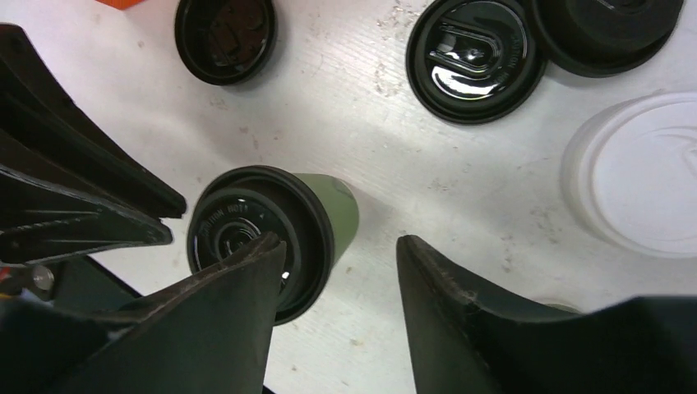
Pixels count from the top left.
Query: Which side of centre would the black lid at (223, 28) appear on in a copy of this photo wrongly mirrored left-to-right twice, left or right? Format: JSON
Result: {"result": "left"}
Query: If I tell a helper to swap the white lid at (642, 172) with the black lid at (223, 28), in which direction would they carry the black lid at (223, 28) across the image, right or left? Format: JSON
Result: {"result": "right"}
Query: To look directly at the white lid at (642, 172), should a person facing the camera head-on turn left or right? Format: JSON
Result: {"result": "left"}
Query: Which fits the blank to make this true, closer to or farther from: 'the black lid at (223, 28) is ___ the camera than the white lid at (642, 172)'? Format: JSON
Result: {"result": "farther from"}
